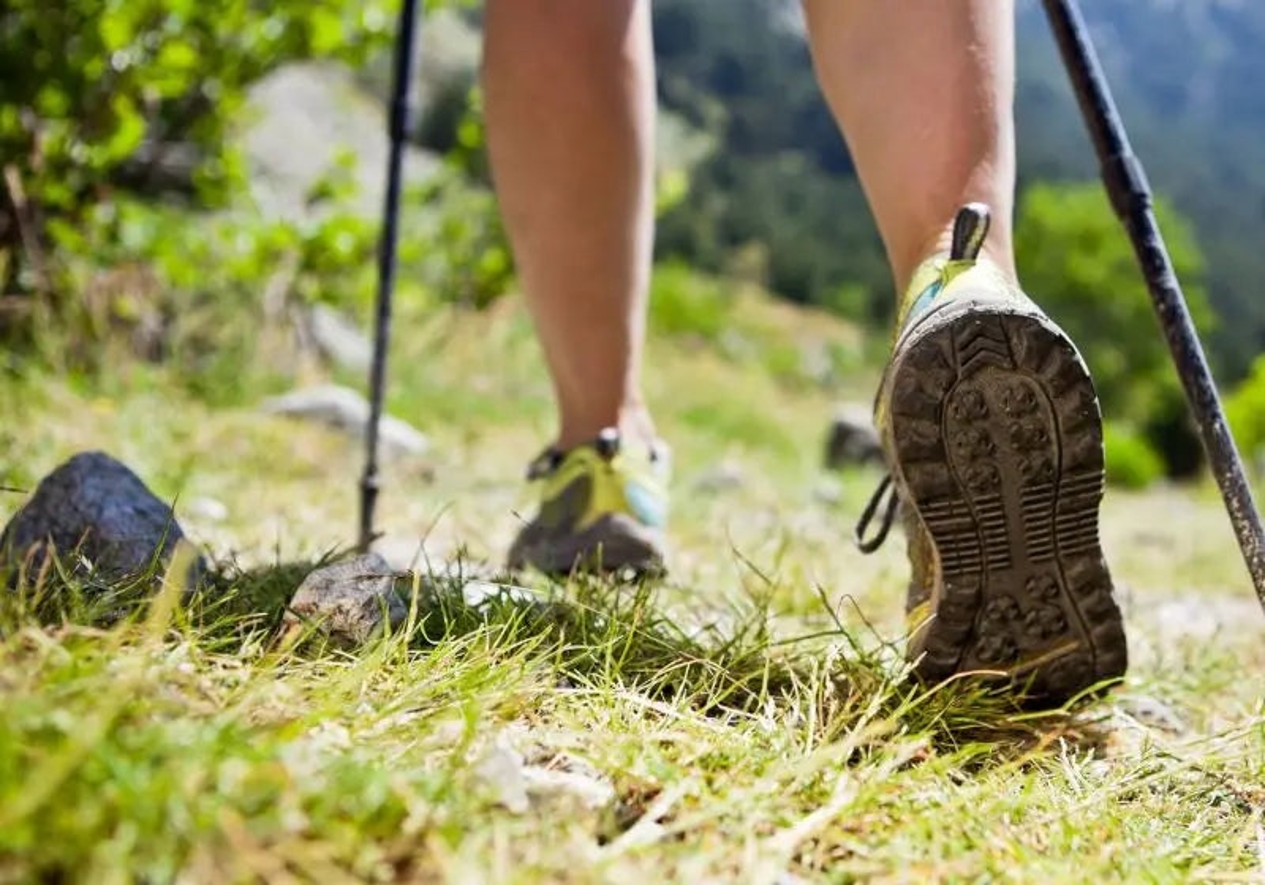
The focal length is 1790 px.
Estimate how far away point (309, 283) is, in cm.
228.7
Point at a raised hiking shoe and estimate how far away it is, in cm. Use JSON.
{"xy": [995, 484], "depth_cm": 95.9}
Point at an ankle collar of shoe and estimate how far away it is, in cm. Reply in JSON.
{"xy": [598, 444], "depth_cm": 118.0}
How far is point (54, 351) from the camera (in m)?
1.833
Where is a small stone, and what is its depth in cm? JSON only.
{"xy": [347, 416], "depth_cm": 199.2}
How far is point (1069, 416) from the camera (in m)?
0.959
